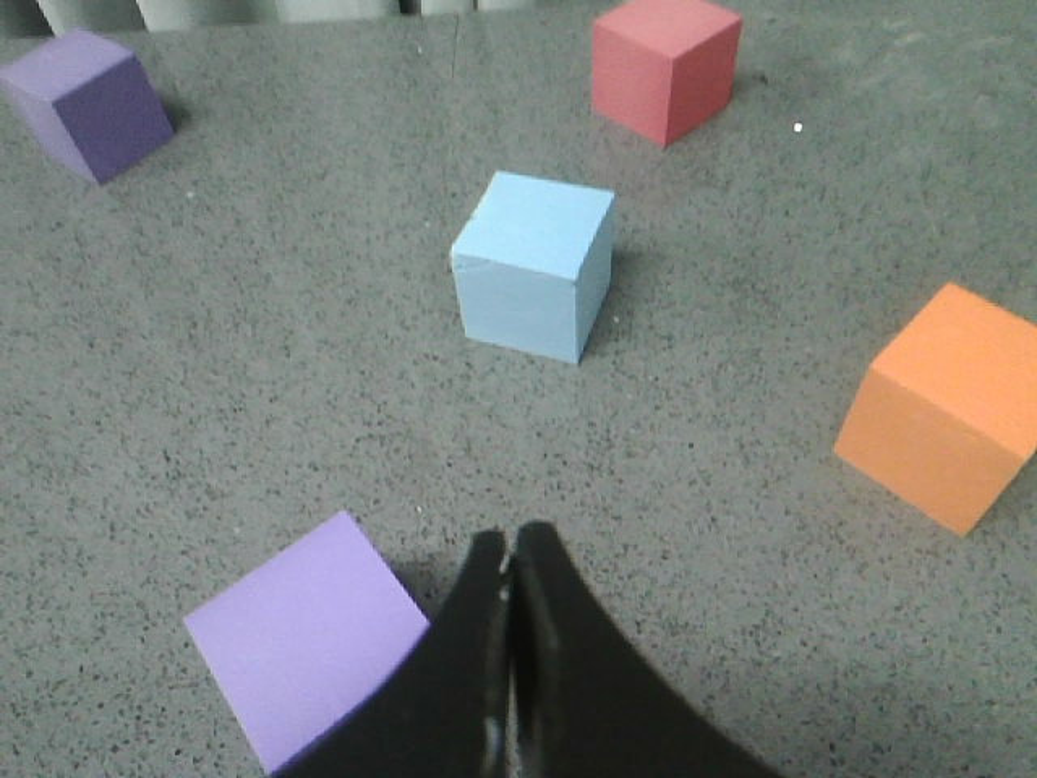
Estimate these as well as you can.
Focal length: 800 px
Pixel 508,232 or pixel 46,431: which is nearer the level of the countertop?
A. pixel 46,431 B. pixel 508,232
A
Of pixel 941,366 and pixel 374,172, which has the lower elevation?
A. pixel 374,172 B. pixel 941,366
A
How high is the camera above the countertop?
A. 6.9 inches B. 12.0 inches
B
